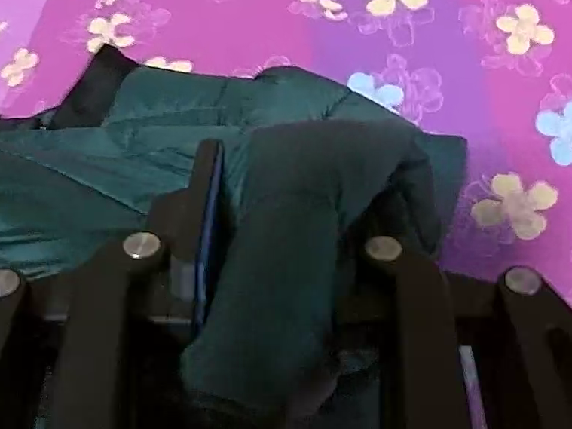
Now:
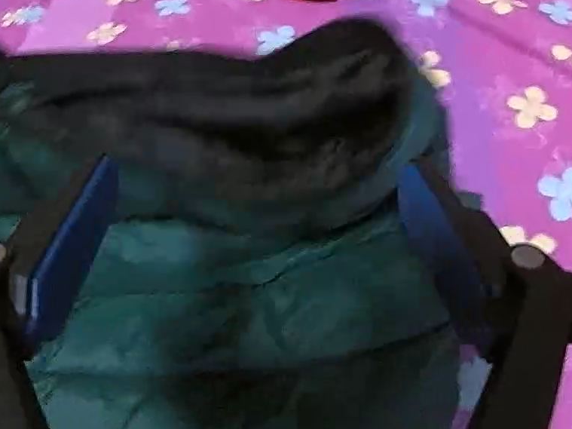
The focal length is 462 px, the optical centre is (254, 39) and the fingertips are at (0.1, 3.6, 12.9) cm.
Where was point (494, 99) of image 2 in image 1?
[480, 20]
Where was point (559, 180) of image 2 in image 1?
[560, 116]
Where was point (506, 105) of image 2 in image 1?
[495, 27]
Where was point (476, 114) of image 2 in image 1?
[460, 39]
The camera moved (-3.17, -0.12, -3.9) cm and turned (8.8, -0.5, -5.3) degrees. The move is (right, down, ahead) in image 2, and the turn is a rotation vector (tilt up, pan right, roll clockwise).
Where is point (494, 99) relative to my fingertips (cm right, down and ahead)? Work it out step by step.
Same point in image 1: (480, 20)
Lens distortion: too large to triangulate
Depth by eye ≈ 30.7 cm
Right of the camera ≈ 17.8 cm
Down from the camera ≈ 4.5 cm
Offset = (right, down, depth) − fingertips = (17.8, 4.5, 30.7) − (0.1, 3.6, 12.9) = (17.7, 0.9, 17.8) cm
Between the fingers? no
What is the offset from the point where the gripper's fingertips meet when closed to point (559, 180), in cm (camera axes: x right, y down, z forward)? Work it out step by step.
Same point in image 1: (560, 116)
Lens distortion: too large to triangulate
Depth by eye ≈ 24.2 cm
Right of the camera ≈ 19.9 cm
Down from the camera ≈ 9.2 cm
Offset = (right, down, depth) − fingertips = (19.9, 9.2, 24.2) − (0.1, 3.6, 12.9) = (19.8, 5.6, 11.3) cm
Between the fingers? no
